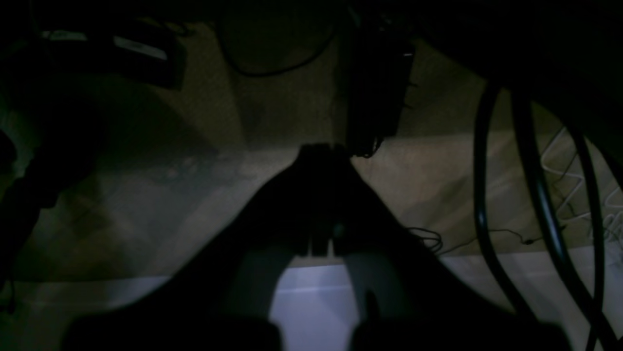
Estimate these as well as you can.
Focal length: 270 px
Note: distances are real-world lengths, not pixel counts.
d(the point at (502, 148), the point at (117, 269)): 143 centimetres.
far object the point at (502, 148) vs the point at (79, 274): The point at (79, 274).
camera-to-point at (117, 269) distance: 105 centimetres.
